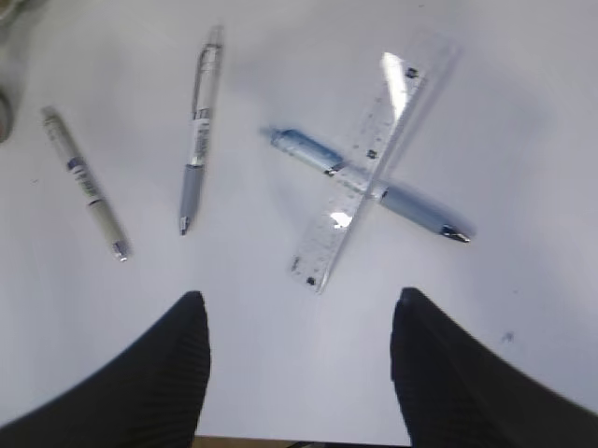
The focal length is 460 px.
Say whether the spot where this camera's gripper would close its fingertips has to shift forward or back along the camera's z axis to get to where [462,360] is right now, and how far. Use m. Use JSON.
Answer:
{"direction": "back", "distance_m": 0.039}

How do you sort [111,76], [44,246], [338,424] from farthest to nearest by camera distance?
[44,246] → [111,76] → [338,424]

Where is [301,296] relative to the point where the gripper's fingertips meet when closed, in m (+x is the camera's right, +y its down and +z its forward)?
(0.002, 0.038, 0.201)

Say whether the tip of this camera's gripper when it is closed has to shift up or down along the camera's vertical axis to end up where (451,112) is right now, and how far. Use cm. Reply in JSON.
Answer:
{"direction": "up", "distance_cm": 7.9}

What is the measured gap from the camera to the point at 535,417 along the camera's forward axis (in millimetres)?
65

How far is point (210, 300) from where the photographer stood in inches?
14.03

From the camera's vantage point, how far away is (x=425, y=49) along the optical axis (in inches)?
10.32

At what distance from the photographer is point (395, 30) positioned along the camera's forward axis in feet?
0.877

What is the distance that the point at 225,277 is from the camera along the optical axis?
347mm

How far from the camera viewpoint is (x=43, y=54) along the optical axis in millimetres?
393

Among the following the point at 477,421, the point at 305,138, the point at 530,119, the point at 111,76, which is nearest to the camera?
the point at 477,421

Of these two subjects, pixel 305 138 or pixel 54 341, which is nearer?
pixel 305 138

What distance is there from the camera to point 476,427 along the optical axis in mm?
68

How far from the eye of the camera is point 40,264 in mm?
437

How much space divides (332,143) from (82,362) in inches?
12.78

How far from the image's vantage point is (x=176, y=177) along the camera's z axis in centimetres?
35.2

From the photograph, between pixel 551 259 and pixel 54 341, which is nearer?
pixel 551 259

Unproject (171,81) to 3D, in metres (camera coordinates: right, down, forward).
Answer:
(-0.095, -0.092, 0.340)

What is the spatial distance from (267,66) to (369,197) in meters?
0.111

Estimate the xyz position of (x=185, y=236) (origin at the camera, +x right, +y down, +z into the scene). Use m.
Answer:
(-0.090, 0.023, 0.357)

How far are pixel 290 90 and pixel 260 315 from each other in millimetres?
164

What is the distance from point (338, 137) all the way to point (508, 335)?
0.508ft

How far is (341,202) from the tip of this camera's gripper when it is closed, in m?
0.173

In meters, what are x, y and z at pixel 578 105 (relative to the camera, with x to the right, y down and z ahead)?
(0.141, -0.051, 0.235)

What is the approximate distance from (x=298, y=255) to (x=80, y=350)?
0.255 meters

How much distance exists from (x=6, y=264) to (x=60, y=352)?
0.105m

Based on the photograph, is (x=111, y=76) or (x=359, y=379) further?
(x=111, y=76)
